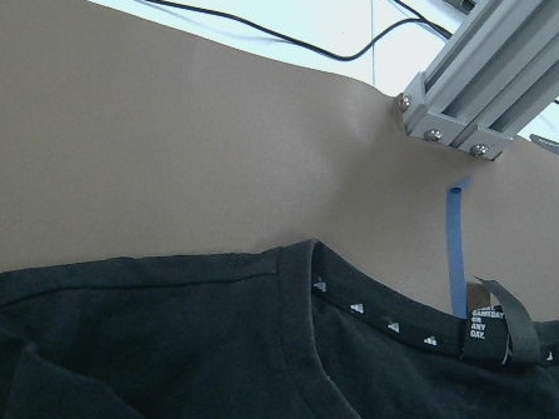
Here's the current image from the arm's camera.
- Between the spot at (549,31) and the spot at (299,99), how far is it in cm? Roughly is fine.
- Approximately 13cm.
- Which one is closer up, the spot at (310,128) or the spot at (549,31)?
- Should be the spot at (549,31).
- Quick one: depth of the spot at (323,369) in cm? Roughly is fine.
- It's roughly 25cm from the lens.
- Any idea how far the spot at (16,399) is from the spot at (323,369) in cm? Roughly is fine.
- Just about 12cm.
- What's the range from the camera to the spot at (16,399) in cm? Roughly is fine.
- Around 20cm.
- Depth of the spot at (139,39) minus depth of the spot at (3,302) in cm? Roughly is fine.
- 10cm, approximately.
- Compute the depth of the spot at (299,99) in camera coordinates. Use cm. Roughly is fine.
- Close to 34cm.
